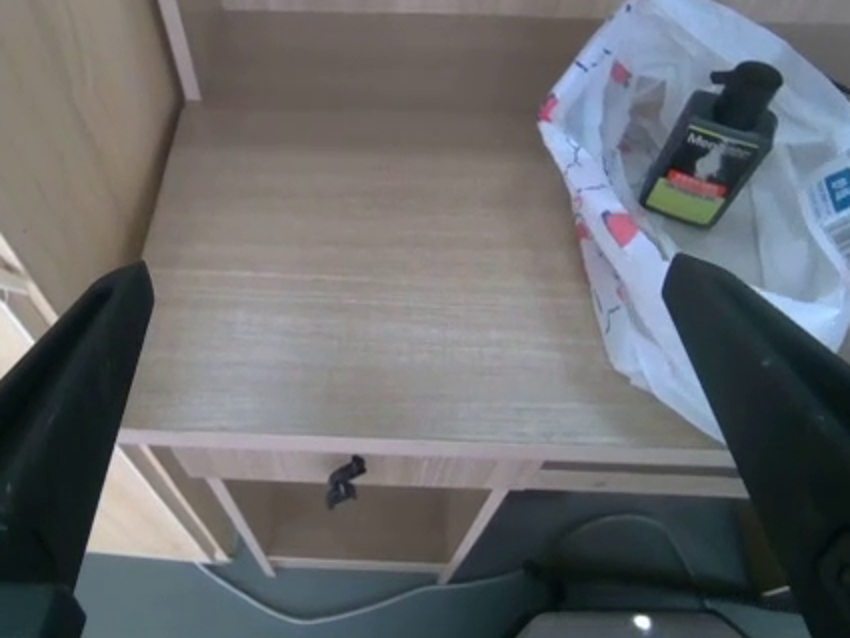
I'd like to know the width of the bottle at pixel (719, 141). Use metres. Roughly 0.062 m
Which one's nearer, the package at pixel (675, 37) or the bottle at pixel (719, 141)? The bottle
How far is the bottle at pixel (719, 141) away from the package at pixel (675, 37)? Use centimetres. Roughly 12.4 cm
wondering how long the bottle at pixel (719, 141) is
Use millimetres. Roughly 126 mm
